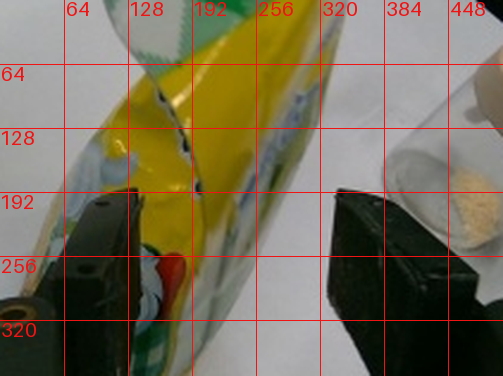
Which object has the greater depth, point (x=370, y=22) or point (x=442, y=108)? Point (x=370, y=22).
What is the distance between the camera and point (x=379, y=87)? Roughly 39.1 cm.
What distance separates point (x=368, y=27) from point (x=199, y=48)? Roughly 33.6 cm.
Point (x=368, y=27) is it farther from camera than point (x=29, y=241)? Yes.
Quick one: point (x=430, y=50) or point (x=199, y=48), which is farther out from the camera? Point (x=430, y=50).
